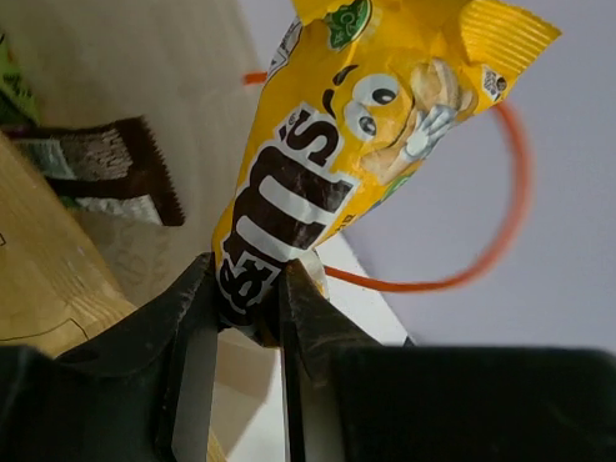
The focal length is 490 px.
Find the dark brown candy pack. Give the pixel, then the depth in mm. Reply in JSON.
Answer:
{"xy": [109, 162], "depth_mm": 222}

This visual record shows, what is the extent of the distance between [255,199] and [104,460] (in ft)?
0.25

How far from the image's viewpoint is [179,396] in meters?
0.09

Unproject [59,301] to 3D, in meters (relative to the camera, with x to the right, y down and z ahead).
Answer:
(-0.079, 0.023, 0.151)

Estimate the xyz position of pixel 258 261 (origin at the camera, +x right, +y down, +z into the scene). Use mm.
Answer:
(-13, 8, 128)

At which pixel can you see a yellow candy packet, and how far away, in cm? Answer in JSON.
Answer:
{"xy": [346, 119], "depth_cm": 11.7}

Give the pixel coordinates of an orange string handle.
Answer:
[521, 184]

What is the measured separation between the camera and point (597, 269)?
0.53m

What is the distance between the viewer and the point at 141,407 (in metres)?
0.06

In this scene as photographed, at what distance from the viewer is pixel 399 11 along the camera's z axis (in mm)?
113

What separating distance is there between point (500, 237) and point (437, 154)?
139mm

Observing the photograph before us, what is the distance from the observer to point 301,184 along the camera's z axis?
4.75 inches

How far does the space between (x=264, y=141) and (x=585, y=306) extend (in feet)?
1.96

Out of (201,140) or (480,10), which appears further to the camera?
(201,140)

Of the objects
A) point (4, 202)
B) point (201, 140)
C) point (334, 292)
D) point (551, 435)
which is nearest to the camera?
point (551, 435)

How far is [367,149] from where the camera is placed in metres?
0.12

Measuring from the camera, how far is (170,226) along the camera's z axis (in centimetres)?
22.6

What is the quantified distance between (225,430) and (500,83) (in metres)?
0.17

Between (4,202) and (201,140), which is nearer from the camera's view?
(4,202)

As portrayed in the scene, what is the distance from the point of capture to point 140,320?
0.09 m
